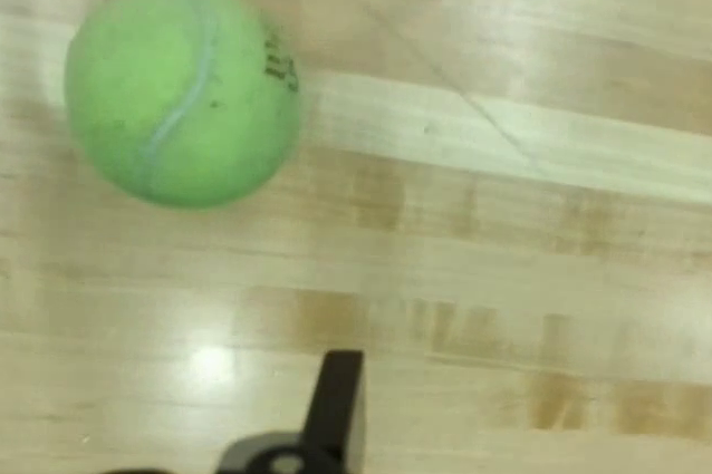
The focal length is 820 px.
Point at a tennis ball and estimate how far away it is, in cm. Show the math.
Pixel: (181, 78)
Edges: (65, 92), (298, 92)
Size in pixels = 298 - 65 = 233 px
True size: about 6.0 cm
Distance = focal length * true size / size in pixels = 820 * 6.0 / 233 = 21.1 cm
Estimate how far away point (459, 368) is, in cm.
32.9
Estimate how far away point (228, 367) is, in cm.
30.6
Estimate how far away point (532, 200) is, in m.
0.31
